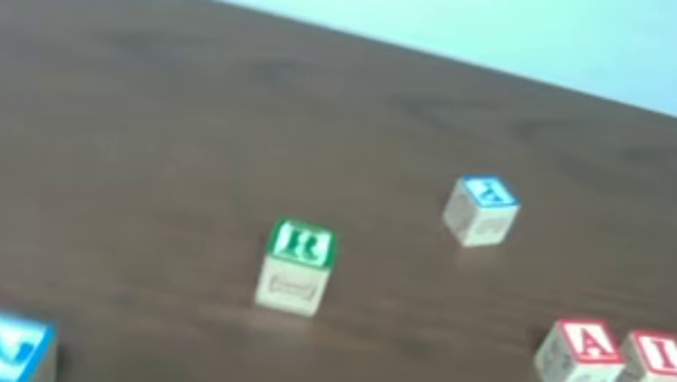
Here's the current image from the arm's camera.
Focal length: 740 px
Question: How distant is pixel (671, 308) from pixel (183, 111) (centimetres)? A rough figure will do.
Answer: About 33 cm

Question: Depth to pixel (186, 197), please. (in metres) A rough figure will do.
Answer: About 0.40 m

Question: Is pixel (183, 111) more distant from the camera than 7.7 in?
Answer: Yep

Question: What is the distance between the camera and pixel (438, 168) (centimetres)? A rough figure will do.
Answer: About 49 cm

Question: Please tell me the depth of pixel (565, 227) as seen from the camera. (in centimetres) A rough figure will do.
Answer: About 48 cm

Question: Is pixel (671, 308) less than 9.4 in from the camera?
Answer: Nope

